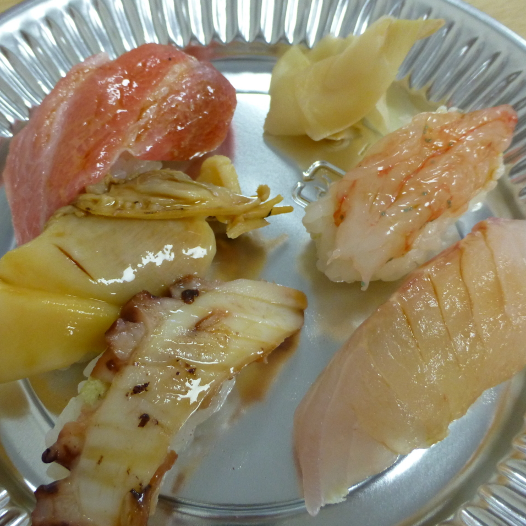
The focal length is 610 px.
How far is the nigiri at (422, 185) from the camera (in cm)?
17.5
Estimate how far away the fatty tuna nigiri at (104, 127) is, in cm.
18.5
